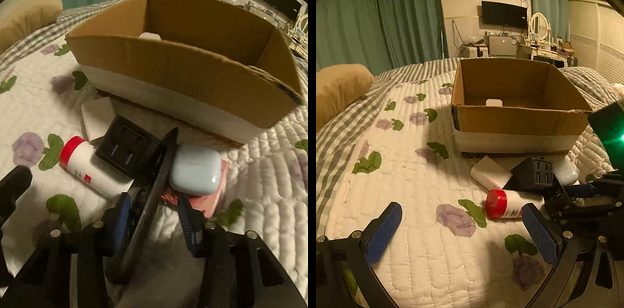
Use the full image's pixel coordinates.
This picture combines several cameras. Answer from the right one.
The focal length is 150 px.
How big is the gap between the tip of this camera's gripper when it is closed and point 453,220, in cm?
3.0

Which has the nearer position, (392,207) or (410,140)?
(392,207)

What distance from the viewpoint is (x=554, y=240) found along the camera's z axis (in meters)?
0.061

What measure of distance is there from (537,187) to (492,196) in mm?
58

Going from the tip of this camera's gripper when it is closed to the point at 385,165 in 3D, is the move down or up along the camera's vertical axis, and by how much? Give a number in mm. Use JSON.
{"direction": "up", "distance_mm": 30}

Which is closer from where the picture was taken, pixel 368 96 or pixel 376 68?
pixel 368 96

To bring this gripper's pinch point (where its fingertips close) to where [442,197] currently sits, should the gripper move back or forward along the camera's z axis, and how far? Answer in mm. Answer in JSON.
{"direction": "forward", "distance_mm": 42}

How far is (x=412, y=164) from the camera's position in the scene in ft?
0.612

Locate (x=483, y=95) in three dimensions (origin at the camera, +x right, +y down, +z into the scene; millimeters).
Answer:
(35, -148, 346)

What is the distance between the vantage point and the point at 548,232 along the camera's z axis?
0.224ft

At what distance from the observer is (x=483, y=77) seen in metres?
0.308

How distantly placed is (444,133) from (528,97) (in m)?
0.245

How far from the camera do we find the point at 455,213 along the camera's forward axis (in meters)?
0.152

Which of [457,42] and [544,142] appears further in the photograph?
[457,42]

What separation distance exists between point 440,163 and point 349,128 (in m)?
0.172

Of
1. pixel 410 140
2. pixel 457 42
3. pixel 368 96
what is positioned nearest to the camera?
pixel 410 140

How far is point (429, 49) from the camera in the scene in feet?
5.913

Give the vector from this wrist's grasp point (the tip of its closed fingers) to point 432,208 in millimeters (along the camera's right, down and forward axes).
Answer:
(-32, 15, 16)

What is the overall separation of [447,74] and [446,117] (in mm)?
251

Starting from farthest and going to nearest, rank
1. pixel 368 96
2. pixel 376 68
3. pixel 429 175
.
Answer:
pixel 376 68
pixel 368 96
pixel 429 175

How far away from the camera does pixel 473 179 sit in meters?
0.215

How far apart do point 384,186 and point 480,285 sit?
135mm

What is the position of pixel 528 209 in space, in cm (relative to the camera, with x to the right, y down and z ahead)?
(4.5, 4.2, 10.0)

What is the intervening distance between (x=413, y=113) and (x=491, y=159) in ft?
0.673

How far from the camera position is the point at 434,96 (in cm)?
36.7

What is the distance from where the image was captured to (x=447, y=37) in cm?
167.5

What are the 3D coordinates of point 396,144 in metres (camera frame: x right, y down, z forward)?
(-0.111, -0.016, 0.204)
